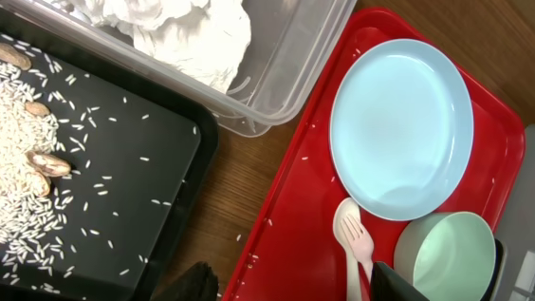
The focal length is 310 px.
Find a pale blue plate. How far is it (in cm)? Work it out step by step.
Pixel: (401, 117)
Edge pixels: (401, 40), (401, 219)
Size in the image = 219 - 40 = 179 px
Physical size ~ 18.6 cm
Distance from the camera = focal length * physical size / size in the image = 310 * 18.6 / 179 = 32.2 cm
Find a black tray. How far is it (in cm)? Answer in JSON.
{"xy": [172, 138], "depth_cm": 25.3}
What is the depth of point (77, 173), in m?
0.23
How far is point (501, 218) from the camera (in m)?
0.39
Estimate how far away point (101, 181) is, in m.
0.24
